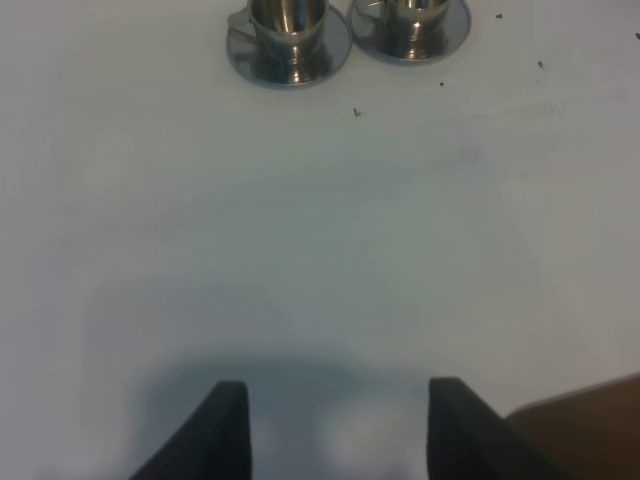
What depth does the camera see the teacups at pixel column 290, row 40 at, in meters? 0.34 m
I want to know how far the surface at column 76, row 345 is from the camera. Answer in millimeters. 287 mm
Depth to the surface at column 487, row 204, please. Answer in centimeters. 32 cm
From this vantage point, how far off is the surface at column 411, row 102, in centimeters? 35 cm
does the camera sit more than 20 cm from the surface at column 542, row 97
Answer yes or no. Yes
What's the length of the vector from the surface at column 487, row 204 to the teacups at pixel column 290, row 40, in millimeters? 142 mm
